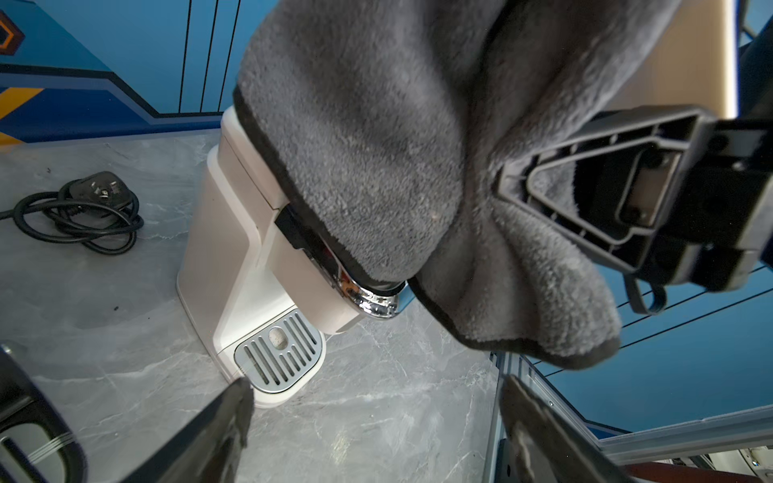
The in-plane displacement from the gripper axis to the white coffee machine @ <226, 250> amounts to 0.129 meters to the left and 0.025 meters down.
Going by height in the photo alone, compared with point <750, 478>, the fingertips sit higher.
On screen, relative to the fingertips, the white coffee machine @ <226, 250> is higher.
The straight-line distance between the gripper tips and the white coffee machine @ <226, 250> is 0.190 meters.
